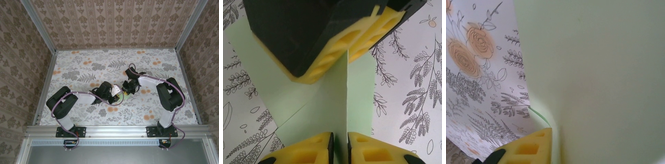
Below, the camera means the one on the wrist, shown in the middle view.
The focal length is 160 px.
How far from the camera would you say the green paper sheet at (327, 117) is, in mm?
=> Around 110 mm
How far from the camera would you say point (245, 147) is, in mm?
=> Around 109 mm
How far from the camera would you say point (386, 83) is, in mm?
=> Around 132 mm
How far from the camera would you say point (387, 6) is, in mm?
=> Around 65 mm
How far from the camera would you say point (256, 91) is, in mm?
=> Around 123 mm
How far from the camera would you say point (388, 153) is, in mm?
=> Around 67 mm
At what distance from the camera does point (312, 86) appear, in mm?
=> Around 126 mm
distance camera point (395, 110)
Report lengths in mm.
=> Around 124 mm
